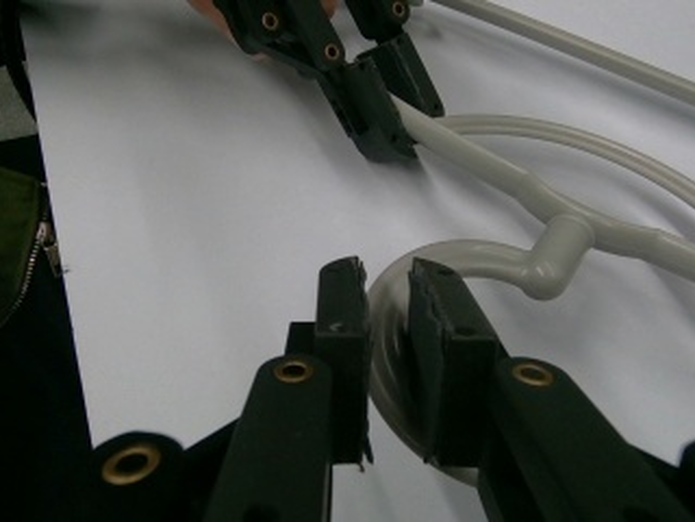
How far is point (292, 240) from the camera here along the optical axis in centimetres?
18.4

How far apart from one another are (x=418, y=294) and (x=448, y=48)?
0.181 meters

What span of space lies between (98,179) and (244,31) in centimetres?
9.8

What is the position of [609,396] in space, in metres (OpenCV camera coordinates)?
(0.082, 0.043, 0.149)

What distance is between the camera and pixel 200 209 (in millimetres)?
194

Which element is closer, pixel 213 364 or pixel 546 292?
pixel 546 292

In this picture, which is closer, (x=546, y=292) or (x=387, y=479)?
(x=546, y=292)

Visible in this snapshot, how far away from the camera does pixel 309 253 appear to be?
181 mm

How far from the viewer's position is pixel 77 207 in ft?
0.652

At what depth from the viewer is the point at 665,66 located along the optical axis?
0.214 meters

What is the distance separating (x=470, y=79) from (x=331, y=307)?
17.6 cm

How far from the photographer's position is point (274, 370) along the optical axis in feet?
0.226

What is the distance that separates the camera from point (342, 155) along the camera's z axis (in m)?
0.202

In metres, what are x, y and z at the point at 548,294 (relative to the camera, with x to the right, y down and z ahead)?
(0.045, 0.008, 0.106)

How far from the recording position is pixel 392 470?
5.63 inches

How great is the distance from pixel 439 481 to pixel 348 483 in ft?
0.089

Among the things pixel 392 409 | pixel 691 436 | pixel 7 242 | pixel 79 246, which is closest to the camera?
pixel 392 409
